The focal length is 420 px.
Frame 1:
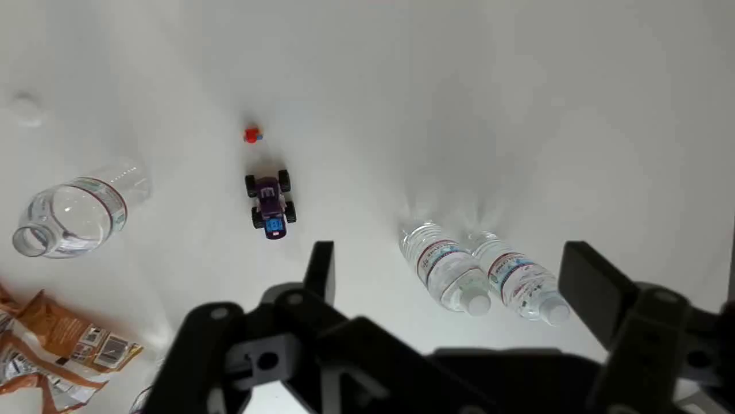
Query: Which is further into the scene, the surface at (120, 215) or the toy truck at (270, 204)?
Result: The toy truck at (270, 204)
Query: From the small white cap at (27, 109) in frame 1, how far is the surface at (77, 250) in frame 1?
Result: 22.1 cm
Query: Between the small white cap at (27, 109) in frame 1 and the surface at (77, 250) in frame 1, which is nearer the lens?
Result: The surface at (77, 250) in frame 1
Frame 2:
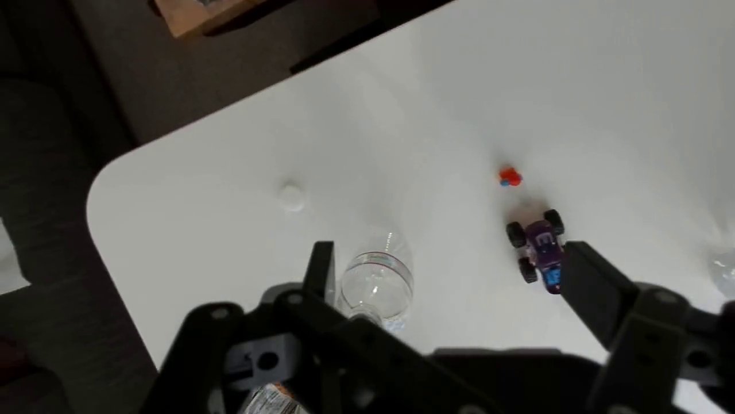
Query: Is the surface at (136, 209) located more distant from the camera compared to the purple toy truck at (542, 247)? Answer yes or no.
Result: Yes
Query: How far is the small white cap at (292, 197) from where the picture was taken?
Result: 47.3 cm
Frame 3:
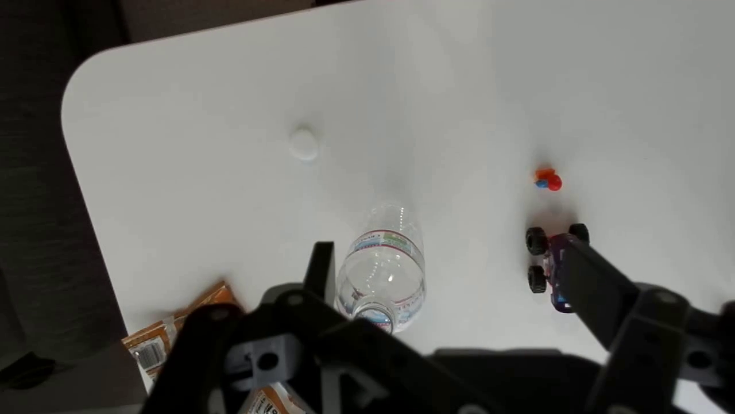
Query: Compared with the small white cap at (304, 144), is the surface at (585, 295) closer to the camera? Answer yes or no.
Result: Yes
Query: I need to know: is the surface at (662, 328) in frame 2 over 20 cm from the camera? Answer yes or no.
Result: No
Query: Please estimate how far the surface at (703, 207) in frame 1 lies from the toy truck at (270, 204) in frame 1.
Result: 65.7 cm
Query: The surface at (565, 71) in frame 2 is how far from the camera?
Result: 42.4 cm
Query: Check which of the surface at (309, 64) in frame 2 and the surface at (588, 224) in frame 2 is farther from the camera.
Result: The surface at (309, 64) in frame 2
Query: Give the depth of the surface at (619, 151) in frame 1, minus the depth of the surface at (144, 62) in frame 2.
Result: -60.7 cm
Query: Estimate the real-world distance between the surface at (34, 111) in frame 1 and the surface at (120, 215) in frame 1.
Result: 18.1 cm
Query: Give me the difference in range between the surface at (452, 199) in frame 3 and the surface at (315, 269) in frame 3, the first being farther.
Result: 28.4 cm
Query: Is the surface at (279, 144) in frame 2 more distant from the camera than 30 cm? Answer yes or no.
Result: Yes
